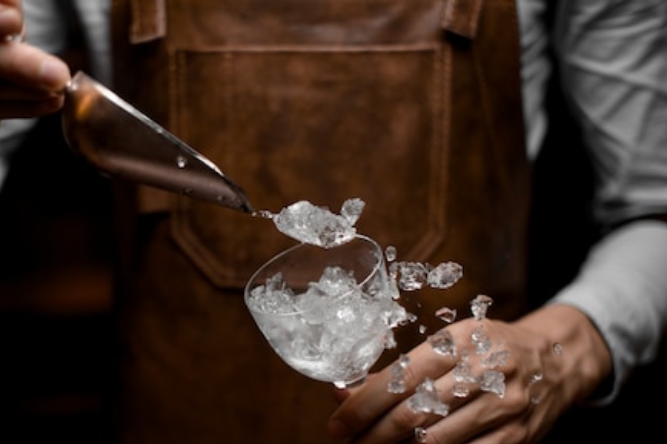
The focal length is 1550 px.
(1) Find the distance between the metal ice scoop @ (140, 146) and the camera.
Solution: 93.8 cm.
